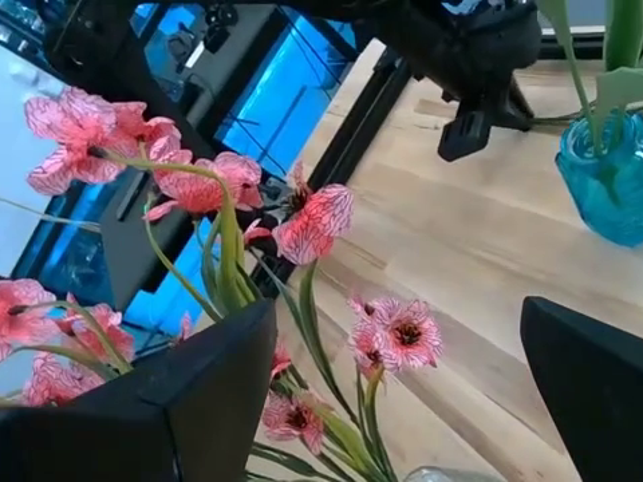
### Estimate how far from the lens the surface at x=591, y=332 is. Measure in centimetres.
7.7 cm

### how far away is the surface at x=14, y=269 from the camera in this shot
Measure in centimetres.
258.5 cm

### Estimate the camera's range to the surface at x=527, y=86. Measure in centimetres.
49.7 cm

### Tell me if the surface at x=468, y=371 is beyond 21 cm from the camera. True or false?
true

### Judging from the image, how far is the surface at x=591, y=332 from the surface at x=527, y=86 in centimetres?
50.5 cm

